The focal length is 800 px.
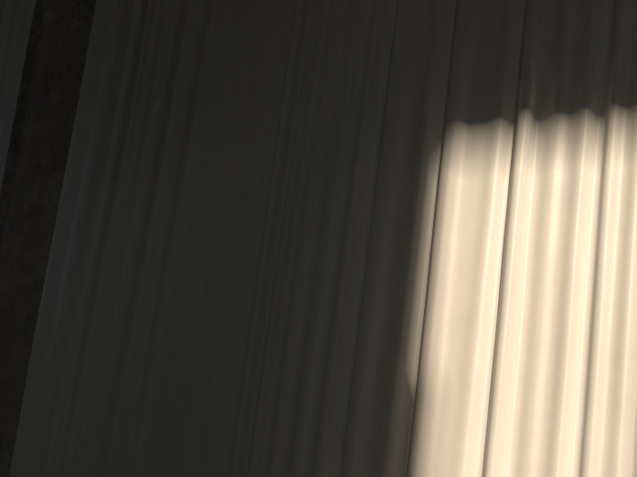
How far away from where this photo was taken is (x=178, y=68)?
8.33 metres

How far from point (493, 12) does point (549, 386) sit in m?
3.06

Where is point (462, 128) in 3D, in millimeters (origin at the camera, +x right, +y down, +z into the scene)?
(1129, -841, 6514)

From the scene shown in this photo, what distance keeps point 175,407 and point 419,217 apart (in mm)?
2667

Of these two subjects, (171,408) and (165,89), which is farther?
(165,89)

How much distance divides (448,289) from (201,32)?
3.76 meters

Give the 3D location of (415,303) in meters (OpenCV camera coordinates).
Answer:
(0.75, 0.50, 6.23)

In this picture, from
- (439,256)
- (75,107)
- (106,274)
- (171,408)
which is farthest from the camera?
(75,107)

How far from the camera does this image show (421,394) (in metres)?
5.86

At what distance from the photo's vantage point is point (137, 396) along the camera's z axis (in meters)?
7.11

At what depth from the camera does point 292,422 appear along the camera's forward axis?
6.37 m

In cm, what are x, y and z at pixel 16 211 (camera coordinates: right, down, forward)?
(-327, -27, 900)

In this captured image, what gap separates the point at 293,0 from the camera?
782 cm

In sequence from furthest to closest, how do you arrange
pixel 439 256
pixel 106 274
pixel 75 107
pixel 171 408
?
pixel 75 107 > pixel 106 274 > pixel 171 408 > pixel 439 256

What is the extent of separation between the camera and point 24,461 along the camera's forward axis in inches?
299

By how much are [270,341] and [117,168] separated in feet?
8.84

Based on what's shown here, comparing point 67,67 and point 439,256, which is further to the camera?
point 67,67

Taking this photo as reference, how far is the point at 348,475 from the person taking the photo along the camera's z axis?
233 inches

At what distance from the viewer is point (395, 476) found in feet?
19.1

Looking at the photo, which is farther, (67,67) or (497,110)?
(67,67)

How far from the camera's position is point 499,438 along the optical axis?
18.0 ft

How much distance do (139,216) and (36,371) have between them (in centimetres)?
185

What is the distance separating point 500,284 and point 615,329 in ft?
3.00
